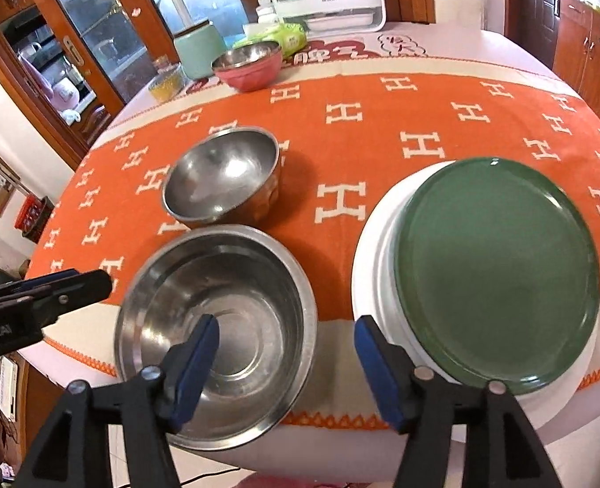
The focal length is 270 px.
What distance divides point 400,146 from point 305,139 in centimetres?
10.8

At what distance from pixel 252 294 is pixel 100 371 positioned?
193 mm

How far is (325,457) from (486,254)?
17.3cm

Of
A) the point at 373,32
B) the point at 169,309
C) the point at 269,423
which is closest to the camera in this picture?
the point at 269,423

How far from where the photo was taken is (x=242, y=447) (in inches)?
5.88

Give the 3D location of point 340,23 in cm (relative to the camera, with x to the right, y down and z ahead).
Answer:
(10.1, -51.2, 46.8)

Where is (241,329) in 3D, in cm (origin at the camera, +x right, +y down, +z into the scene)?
(-4.5, 6.5, 19.7)

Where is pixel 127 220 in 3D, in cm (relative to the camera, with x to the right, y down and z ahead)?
(-22.7, -3.2, 30.2)

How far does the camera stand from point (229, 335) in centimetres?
19.6

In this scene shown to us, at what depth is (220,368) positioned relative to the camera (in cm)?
18.3

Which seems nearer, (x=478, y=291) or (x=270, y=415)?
(x=270, y=415)

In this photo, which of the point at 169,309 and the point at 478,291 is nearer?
the point at 478,291

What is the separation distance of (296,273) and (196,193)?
132 mm

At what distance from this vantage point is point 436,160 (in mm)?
240

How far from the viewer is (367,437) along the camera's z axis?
5.45 inches

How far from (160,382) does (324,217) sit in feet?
0.62

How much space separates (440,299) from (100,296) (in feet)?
0.68

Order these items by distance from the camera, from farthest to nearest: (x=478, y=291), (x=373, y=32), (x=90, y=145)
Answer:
(x=90, y=145), (x=373, y=32), (x=478, y=291)

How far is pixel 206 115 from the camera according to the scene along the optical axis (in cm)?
39.3

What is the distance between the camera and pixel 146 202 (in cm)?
30.9

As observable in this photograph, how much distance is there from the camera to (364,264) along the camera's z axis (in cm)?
18.5

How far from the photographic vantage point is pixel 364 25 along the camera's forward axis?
47.1cm
